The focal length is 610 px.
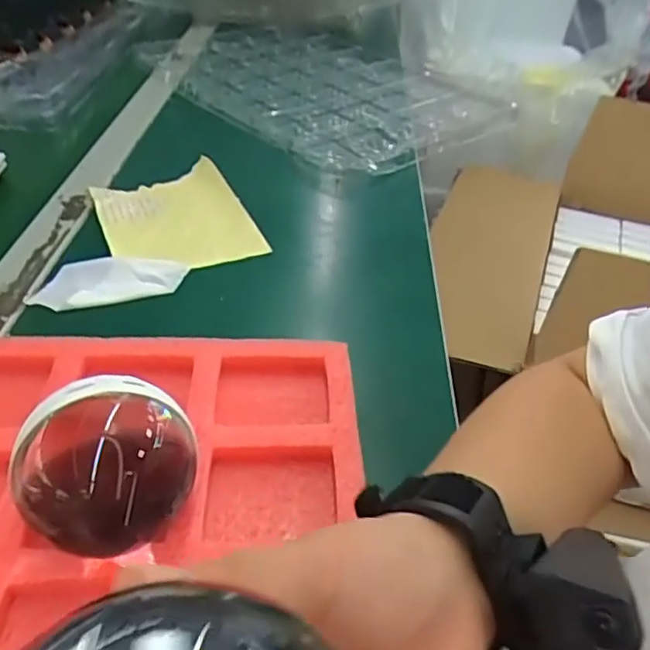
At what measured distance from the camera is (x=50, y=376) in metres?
0.359

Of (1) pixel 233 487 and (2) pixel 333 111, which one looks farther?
(2) pixel 333 111

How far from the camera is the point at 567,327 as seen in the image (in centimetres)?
68.2

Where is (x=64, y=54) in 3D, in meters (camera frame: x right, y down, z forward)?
(-0.351, -0.365, 0.827)

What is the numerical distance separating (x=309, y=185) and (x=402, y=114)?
7.32 inches

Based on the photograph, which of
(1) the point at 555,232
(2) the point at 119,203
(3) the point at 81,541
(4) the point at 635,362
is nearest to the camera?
(3) the point at 81,541

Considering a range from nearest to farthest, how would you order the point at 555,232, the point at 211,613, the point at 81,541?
1. the point at 211,613
2. the point at 81,541
3. the point at 555,232

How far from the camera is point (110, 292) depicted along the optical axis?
0.445 meters

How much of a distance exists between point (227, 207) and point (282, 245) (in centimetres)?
6.7

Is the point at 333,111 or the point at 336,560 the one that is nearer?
the point at 336,560

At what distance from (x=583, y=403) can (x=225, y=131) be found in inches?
20.49

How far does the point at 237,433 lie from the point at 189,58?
711 mm

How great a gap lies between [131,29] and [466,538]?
97.8cm

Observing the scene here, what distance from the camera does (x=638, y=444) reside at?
0.982 feet

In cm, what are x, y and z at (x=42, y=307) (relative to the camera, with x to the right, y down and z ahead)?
(-20.0, -1.2, 43.4)

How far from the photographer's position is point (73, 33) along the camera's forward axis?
2.770ft

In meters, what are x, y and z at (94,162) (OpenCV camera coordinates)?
(-0.290, -0.204, 0.772)

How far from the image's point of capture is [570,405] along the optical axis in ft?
1.047

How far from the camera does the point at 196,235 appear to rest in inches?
19.99

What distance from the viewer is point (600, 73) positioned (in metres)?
1.057

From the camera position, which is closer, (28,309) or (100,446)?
(100,446)

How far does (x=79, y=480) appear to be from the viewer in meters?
0.254

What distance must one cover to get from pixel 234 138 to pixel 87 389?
0.487 meters
